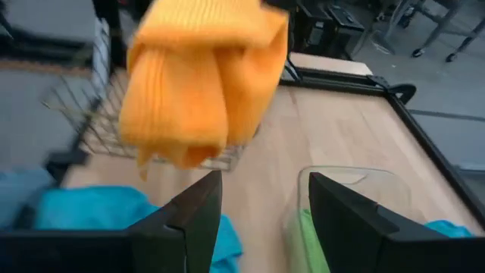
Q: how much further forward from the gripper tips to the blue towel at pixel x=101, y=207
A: 178 mm.
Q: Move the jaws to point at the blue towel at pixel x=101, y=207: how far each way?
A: Just 202 mm to the left and 147 mm down.
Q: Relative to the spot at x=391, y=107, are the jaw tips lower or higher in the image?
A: The jaw tips are lower in the image.
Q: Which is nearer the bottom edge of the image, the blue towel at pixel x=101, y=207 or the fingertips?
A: The blue towel at pixel x=101, y=207 is nearer the bottom of the image than the fingertips.
